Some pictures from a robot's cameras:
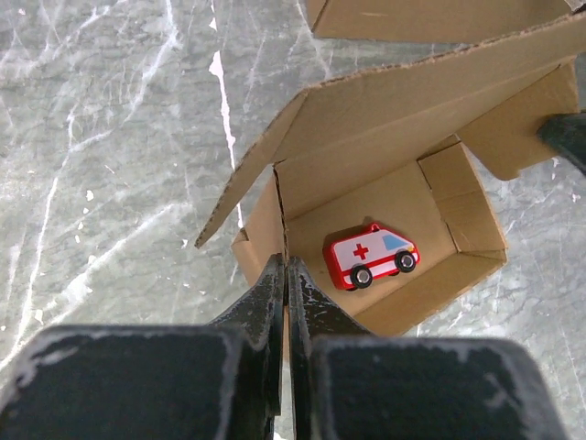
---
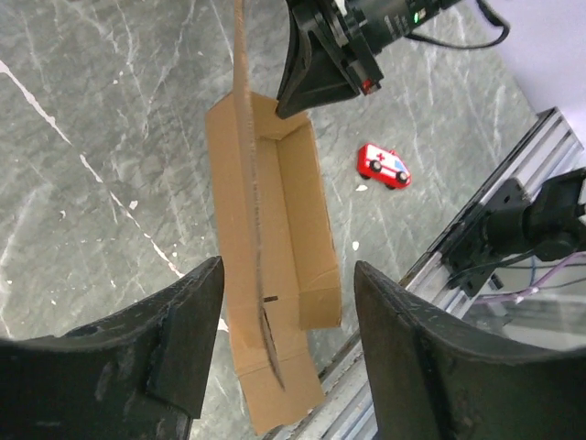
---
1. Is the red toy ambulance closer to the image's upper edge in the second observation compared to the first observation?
yes
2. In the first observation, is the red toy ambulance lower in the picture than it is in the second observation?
yes
